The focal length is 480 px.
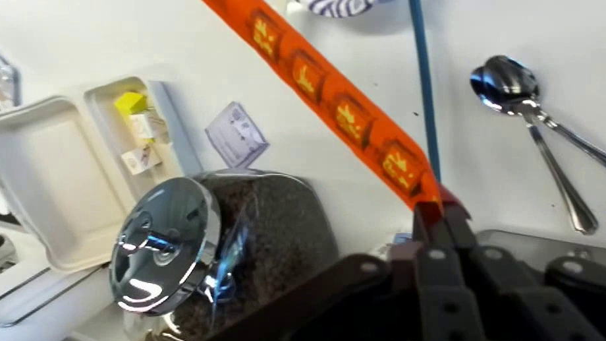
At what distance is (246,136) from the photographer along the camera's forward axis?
547mm

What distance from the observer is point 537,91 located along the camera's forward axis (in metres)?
0.35

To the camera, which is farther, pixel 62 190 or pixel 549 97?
pixel 62 190

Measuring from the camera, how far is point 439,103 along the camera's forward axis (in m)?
0.41

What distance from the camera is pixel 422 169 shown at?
0.518ft

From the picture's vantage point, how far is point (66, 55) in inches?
26.77

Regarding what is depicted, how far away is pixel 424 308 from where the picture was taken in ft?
0.31

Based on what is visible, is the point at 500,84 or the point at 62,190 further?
the point at 62,190

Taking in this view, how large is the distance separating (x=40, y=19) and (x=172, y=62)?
0.768 feet

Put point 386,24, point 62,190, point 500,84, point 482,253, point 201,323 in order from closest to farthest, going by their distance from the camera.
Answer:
point 482,253 < point 500,84 < point 386,24 < point 201,323 < point 62,190

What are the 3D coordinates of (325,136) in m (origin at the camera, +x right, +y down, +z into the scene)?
(0.023, -0.034, 0.492)

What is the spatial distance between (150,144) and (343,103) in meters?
0.51

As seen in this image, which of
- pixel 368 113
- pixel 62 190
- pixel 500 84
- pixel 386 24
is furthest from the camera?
pixel 62 190

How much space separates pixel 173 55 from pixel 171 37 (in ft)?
0.07

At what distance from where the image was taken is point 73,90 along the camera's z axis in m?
0.70

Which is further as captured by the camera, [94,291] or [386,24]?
[94,291]

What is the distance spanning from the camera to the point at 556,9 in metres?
0.32

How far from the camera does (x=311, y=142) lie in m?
0.50

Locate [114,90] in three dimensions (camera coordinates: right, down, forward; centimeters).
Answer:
(-22.9, -9.7, 62.0)

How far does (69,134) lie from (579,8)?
648 mm

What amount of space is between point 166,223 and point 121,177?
0.26 metres

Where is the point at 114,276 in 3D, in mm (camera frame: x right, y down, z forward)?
(-170, 97, 456)

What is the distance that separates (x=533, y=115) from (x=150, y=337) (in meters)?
0.40
